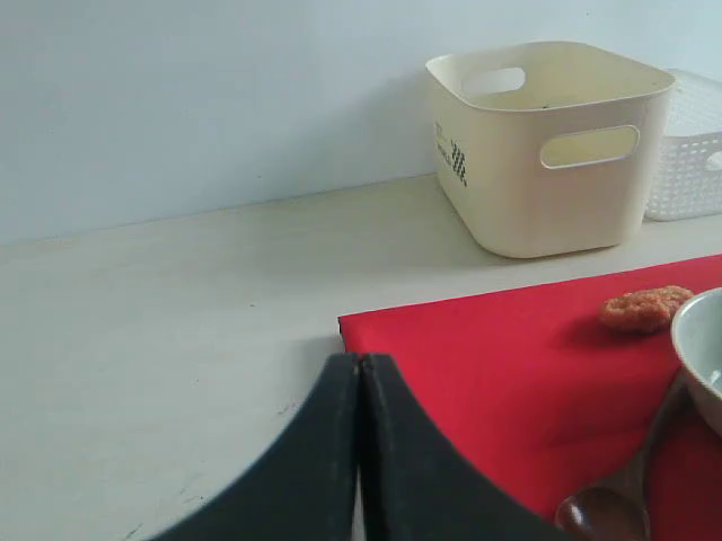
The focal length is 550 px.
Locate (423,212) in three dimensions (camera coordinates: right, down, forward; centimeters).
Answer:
(7.3, -3.8, 62.9)

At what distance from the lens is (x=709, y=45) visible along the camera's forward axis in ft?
2.306

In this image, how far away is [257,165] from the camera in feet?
2.238

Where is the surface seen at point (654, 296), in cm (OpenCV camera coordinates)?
(20.9, 3.6, 39.6)

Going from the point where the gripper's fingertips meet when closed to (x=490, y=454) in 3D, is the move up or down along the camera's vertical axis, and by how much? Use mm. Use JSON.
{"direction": "down", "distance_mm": 89}

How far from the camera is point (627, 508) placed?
278 millimetres

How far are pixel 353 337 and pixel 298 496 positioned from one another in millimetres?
366

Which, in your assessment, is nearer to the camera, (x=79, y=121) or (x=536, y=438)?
(x=536, y=438)

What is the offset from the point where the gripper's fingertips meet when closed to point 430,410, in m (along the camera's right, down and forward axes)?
(0.044, 0.074, 0.238)

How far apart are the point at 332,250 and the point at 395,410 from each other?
484 mm

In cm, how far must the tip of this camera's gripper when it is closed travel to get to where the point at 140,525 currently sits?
26.6

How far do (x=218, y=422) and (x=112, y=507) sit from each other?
0.078 meters

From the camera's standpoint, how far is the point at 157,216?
0.692 metres

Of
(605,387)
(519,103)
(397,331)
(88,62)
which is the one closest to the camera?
(605,387)

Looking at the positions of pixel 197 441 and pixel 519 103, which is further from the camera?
pixel 519 103

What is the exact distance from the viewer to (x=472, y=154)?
0.499 meters

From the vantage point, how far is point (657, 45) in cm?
69.1

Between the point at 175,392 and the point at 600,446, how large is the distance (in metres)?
0.288

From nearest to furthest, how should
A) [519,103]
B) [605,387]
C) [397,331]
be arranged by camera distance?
[605,387] < [397,331] < [519,103]

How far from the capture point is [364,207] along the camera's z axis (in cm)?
65.7

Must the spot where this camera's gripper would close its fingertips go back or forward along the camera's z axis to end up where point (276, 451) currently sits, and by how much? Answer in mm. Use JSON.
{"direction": "back", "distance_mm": 42}

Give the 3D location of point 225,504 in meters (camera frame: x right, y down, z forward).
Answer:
(-0.015, 0.030, 0.064)

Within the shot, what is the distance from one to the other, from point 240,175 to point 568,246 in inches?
15.30

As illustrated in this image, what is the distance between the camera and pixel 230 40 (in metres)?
0.607

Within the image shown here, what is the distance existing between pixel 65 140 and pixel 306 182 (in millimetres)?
275

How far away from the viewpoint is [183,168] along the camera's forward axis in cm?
66.8

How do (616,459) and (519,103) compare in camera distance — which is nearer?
(616,459)
